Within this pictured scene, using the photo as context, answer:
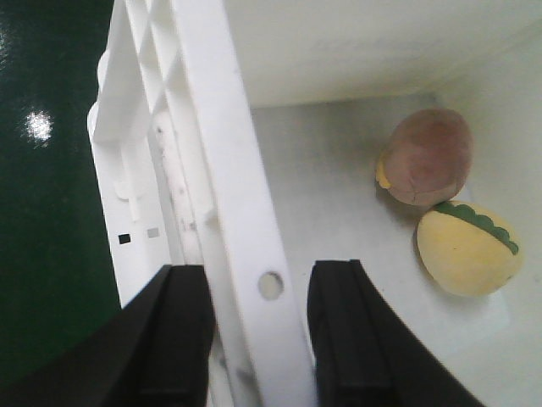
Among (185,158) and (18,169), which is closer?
(185,158)

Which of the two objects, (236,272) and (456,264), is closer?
(236,272)

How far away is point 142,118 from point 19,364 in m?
0.196

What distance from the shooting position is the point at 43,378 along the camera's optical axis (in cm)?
6.6

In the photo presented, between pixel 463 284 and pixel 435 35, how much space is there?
0.195m

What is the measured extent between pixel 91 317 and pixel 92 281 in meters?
0.026

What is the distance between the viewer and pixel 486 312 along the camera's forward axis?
15.37 inches

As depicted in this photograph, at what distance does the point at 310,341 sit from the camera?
0.092m

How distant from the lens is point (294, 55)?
285mm

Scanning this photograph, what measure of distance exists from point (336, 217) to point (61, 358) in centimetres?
30.9

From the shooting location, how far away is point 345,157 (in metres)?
0.385

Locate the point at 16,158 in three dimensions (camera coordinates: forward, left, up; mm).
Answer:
(331, 191, 20)

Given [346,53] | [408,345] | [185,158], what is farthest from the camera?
[346,53]

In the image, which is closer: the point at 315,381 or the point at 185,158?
the point at 315,381

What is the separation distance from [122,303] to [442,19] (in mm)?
314

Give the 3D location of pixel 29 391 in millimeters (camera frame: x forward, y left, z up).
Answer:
(63, 35, -31)

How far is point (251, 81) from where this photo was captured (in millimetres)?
312

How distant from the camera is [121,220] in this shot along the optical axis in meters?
0.332

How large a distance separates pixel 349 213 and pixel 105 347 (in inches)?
12.40

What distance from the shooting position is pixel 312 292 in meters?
0.103

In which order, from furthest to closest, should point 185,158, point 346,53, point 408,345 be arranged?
1. point 346,53
2. point 185,158
3. point 408,345

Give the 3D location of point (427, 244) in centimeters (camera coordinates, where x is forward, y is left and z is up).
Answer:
(35.2, -14.0, -5.1)

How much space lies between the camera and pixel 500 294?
400 mm
